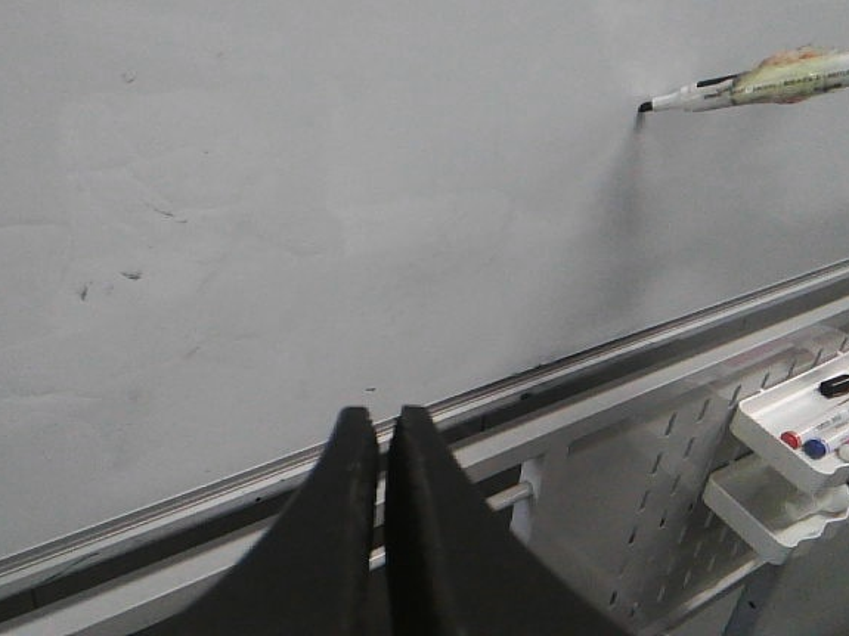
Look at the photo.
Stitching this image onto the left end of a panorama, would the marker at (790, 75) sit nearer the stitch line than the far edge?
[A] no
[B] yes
B
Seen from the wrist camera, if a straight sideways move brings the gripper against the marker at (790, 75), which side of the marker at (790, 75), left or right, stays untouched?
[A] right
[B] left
A
